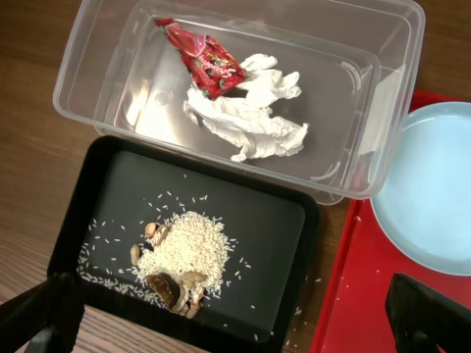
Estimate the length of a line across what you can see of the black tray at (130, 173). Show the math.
True size ~ 27.3 cm
Edge pixels: (67, 213), (300, 285)
Size in the image = sqrt((300 - 67)**2 + (285 - 213)**2) = 244 px
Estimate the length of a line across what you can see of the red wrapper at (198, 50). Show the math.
True size ~ 4.5 cm
Edge pixels: (184, 62), (213, 39)
Size in the image = sqrt((213 - 184)**2 + (62 - 39)**2) = 37 px
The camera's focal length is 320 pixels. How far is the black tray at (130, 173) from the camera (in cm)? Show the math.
Distance = focal length * true size / size in the image = 320 * 27.3 / 244 = 35.8 cm
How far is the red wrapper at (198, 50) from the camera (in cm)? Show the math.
Distance = focal length * true size / size in the image = 320 * 4.5 / 37 = 38.9 cm
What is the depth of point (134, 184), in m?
0.390
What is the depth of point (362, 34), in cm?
33.9
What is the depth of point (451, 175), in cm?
35.5
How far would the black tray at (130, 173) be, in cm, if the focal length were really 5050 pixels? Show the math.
Distance = focal length * true size / size in the image = 5050 * 27.3 / 244 = 565.0 cm
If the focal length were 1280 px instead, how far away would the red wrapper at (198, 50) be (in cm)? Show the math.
Distance = focal length * true size / size in the image = 1280 * 4.5 / 37 = 155.7 cm
